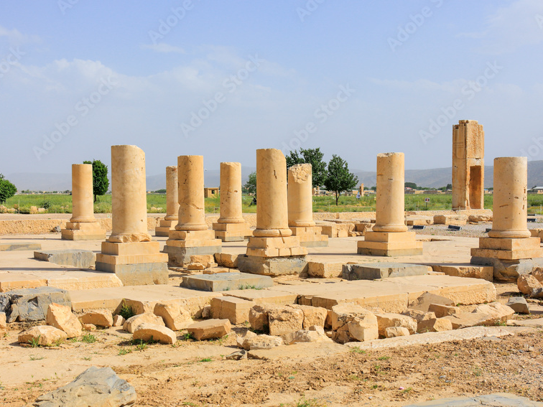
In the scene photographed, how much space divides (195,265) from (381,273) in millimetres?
4613

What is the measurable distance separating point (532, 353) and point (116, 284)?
6.64m

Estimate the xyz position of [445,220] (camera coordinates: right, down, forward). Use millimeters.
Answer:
(8718, 864, 28594)

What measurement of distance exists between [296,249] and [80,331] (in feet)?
20.6

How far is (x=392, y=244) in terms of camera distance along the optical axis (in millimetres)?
13831

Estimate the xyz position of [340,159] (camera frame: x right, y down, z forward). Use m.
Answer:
(6.17, -3.95, 51.31)

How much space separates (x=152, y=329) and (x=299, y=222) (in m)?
9.98

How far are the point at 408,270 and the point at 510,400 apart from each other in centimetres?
651

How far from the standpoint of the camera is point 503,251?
12.1m

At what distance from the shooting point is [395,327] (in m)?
6.75

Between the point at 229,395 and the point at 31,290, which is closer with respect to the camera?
the point at 229,395

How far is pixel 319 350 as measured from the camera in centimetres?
596

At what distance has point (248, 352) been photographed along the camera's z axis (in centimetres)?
595

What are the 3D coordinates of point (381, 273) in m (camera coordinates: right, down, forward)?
(1.97, 1.27, 10.27)

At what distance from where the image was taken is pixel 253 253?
12.3 meters

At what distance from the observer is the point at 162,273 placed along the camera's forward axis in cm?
1079

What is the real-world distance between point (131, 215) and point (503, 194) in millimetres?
7916

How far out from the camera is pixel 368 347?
6.10m

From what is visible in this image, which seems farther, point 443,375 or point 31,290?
point 31,290

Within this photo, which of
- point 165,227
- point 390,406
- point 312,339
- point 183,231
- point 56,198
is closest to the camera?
point 390,406

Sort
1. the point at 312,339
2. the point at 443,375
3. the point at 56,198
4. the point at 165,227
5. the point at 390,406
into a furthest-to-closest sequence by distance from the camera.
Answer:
the point at 56,198 → the point at 165,227 → the point at 312,339 → the point at 443,375 → the point at 390,406

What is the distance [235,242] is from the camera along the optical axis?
17.7 meters

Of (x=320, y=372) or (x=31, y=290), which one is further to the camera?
(x=31, y=290)
